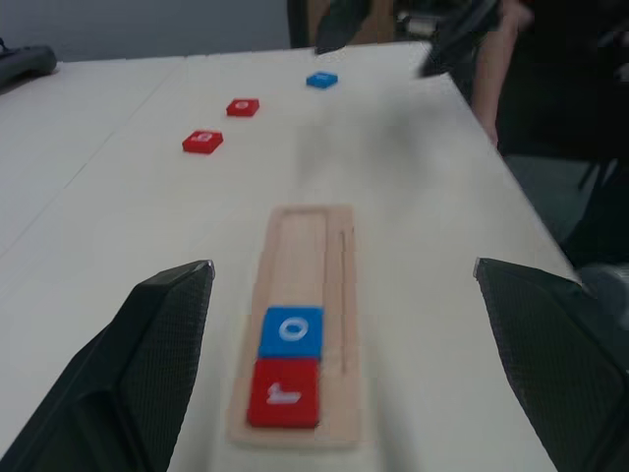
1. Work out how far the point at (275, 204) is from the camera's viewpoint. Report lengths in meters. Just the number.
0.292
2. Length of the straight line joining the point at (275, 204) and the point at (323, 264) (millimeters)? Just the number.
79
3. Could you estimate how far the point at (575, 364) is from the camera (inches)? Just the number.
2.6
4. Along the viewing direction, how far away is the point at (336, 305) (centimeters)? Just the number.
20.9
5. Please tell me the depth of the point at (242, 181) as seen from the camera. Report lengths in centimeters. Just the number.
32.0
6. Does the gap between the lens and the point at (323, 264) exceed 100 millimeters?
Yes
